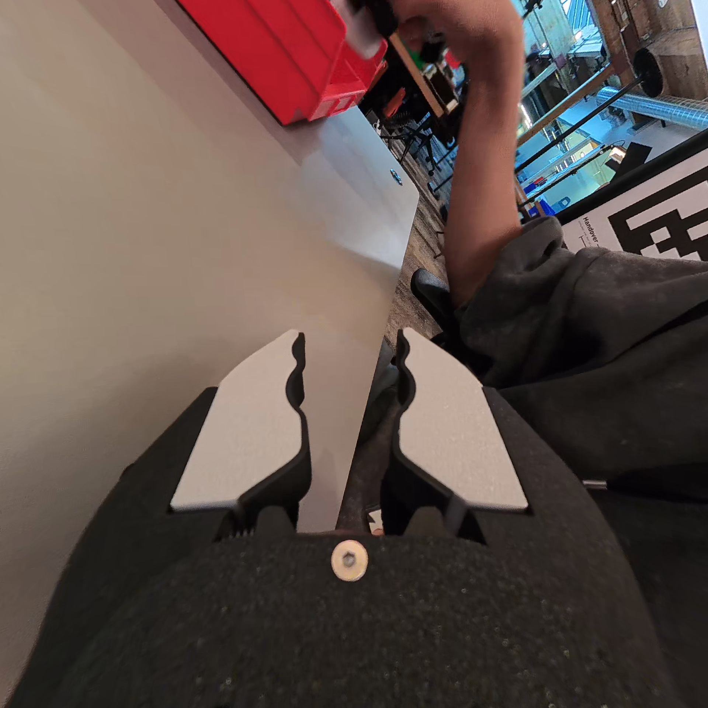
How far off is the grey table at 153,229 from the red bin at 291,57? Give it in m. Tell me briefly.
~0.234 metres
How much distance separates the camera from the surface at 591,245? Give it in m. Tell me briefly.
Estimated at 0.534 metres.
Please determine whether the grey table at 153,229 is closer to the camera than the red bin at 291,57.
yes
